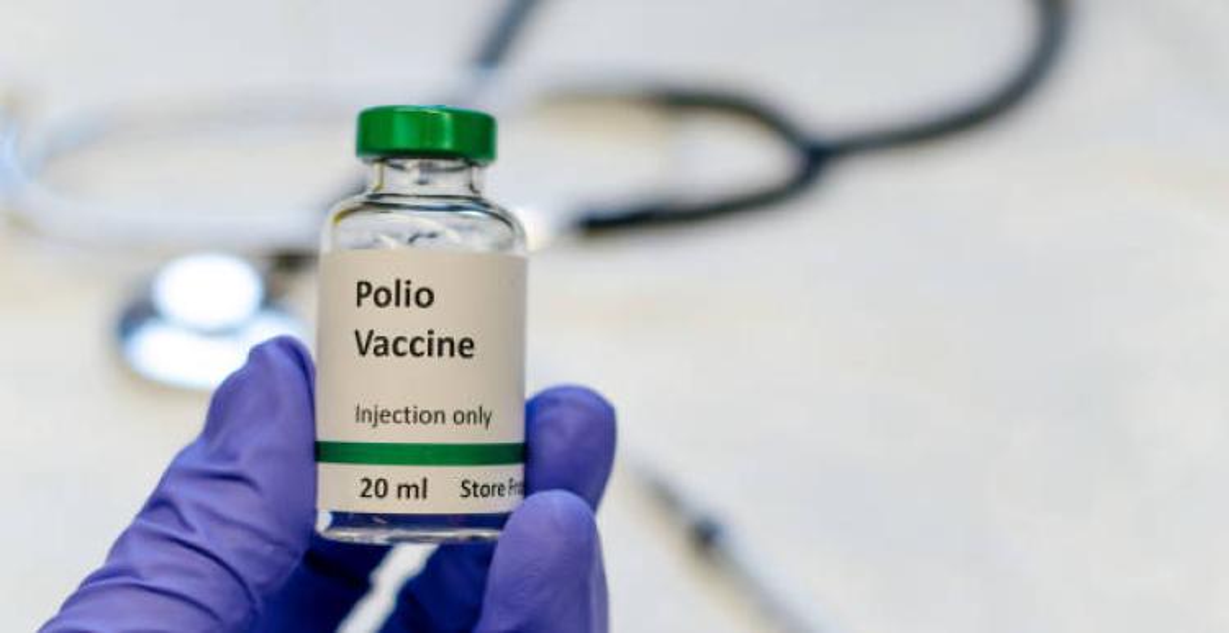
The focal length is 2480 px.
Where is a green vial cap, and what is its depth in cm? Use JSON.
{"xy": [426, 133], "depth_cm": 36.0}
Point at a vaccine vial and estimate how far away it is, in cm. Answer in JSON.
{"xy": [421, 338], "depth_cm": 35.8}
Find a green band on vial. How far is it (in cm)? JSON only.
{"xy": [418, 453], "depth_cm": 35.6}
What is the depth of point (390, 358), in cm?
35.8
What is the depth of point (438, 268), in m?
0.36
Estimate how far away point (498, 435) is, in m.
0.36
